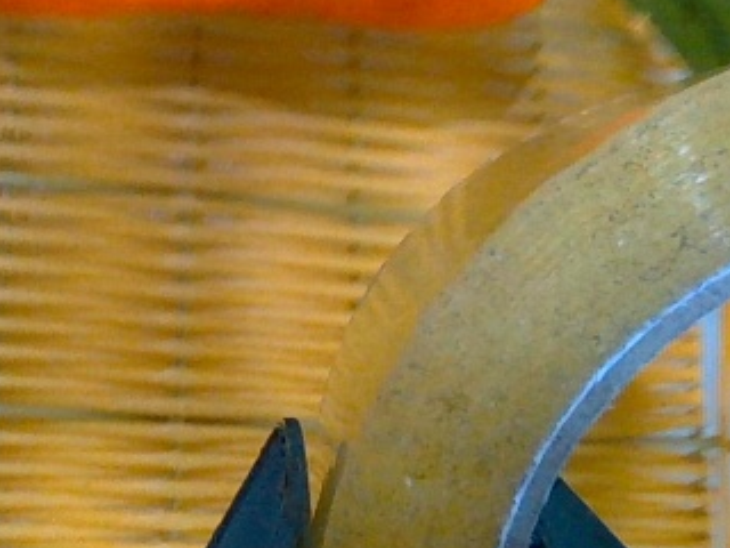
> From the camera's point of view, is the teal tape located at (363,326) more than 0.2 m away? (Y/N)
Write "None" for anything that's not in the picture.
None
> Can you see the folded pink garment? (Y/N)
N.
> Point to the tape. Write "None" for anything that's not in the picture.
(603,256)
